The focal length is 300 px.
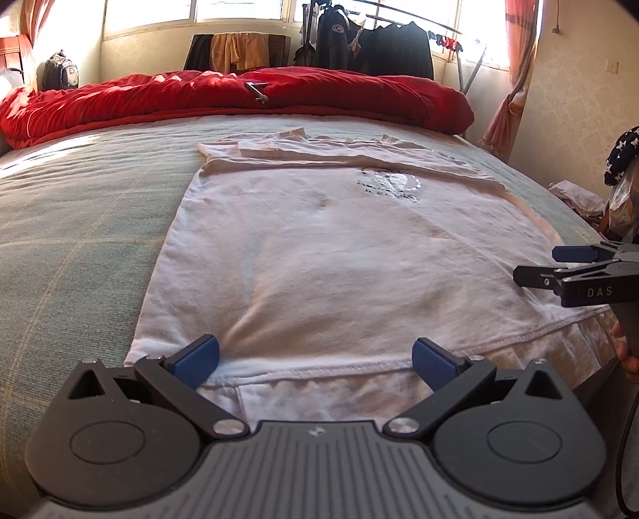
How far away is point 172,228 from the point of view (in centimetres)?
20.8

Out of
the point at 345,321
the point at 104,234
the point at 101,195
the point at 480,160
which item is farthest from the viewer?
the point at 480,160

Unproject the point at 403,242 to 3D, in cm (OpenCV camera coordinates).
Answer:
(7.3, -2.2, 23.7)

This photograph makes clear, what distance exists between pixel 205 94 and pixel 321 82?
333 mm

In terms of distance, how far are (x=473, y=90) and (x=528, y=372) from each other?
8.885 feet

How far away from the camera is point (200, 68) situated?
4.629 ft

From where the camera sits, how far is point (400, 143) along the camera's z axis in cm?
52.4

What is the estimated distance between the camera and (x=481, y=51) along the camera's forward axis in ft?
5.27

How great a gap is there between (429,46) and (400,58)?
247 mm

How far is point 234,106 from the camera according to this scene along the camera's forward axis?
0.72 meters

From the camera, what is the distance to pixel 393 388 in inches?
5.31

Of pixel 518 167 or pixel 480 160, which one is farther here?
pixel 518 167

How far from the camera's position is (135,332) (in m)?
0.13

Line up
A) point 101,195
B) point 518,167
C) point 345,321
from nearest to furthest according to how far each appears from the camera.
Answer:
point 345,321 < point 101,195 < point 518,167

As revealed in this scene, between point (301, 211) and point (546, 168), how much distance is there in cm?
189.0

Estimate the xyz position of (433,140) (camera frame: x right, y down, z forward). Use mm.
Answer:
(327, -357, 722)

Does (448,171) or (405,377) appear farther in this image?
(448,171)

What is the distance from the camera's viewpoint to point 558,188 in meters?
0.97

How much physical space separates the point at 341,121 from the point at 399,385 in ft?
2.37

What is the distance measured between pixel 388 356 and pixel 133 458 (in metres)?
0.13

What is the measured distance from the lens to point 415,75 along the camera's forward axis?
152.7 cm

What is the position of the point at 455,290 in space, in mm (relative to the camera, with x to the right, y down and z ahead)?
(99, 14, 195)

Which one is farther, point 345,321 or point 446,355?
point 345,321
